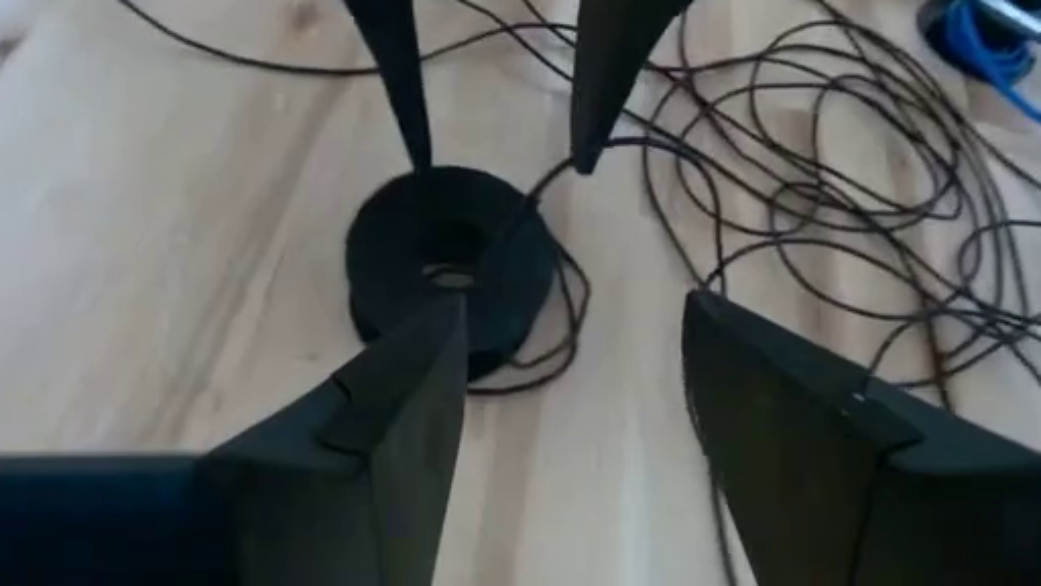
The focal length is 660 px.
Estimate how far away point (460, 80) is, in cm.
29.5
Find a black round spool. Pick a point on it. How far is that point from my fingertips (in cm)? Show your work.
Where the fingertips would meet: at (578, 325), depth: about 10.9 cm
Black round spool: at (450, 237), depth: about 22.3 cm
Ahead = object depth - fingertip depth = 22.3 - 10.9 = 11.4 cm
Right of the fingertips: about -3.2 cm
Down from the fingertips: about -1.0 cm
Total distance = sqrt(ahead^2 + right^2 + down^2) = sqrt(11.4^2 + (-3.2)^2 + (-1.0)^2) = 11.9 cm
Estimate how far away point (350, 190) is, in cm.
25.6
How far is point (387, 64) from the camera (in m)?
0.186
